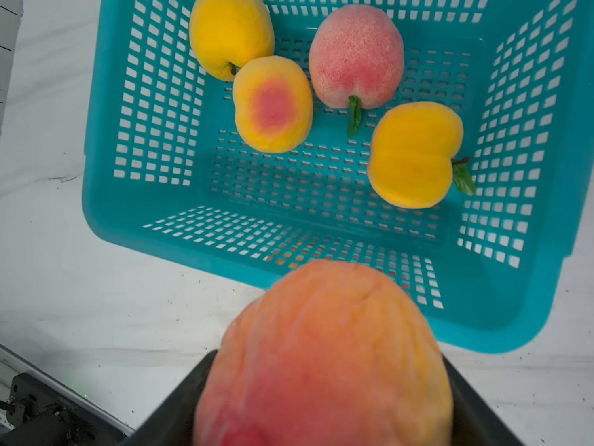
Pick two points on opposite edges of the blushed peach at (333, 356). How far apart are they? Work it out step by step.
Real size ≈ 5.8 cm
Edge pixels: (216, 356), (441, 356)
Size in pixels = 441 − 216 = 225 px
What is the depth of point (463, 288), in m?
0.20
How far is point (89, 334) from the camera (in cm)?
36.8
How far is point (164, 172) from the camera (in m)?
0.28
